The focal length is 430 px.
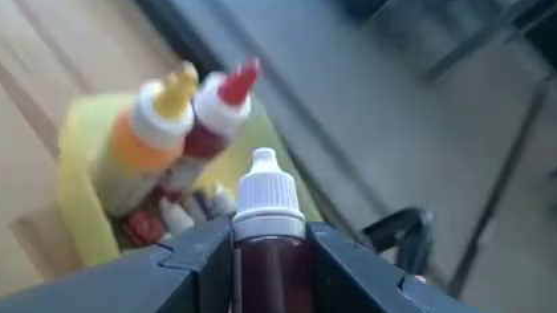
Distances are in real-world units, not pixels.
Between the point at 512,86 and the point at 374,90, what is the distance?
1953 mm

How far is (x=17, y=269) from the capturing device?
0.678ft

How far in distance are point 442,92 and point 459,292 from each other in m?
1.44

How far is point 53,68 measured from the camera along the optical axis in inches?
11.03

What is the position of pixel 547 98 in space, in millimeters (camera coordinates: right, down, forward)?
(2405, -518, 4141)

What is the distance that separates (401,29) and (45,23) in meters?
2.91

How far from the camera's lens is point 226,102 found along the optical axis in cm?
21.4

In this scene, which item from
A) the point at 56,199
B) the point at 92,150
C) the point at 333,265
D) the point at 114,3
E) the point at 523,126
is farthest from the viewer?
the point at 523,126

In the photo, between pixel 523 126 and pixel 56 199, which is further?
pixel 523 126

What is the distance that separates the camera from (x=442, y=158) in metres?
2.50

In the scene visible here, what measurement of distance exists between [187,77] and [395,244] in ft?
0.90

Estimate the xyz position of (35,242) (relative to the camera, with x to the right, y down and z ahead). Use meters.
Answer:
(-0.131, 0.046, 0.218)

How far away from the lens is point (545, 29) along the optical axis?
152.80 inches

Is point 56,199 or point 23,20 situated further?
point 23,20

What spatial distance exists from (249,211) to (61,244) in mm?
171

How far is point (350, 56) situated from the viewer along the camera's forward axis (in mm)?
2473

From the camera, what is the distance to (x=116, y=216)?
0.773 ft

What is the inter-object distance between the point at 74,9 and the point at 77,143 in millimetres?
172

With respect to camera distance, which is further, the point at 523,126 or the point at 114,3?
the point at 523,126

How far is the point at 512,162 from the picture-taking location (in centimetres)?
303.1

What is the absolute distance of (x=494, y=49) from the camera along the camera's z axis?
158.17 inches

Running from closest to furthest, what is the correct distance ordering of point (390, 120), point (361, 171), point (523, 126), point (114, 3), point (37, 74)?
1. point (37, 74)
2. point (114, 3)
3. point (361, 171)
4. point (390, 120)
5. point (523, 126)

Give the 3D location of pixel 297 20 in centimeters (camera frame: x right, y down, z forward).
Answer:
(9.5, -72.1, 232.0)
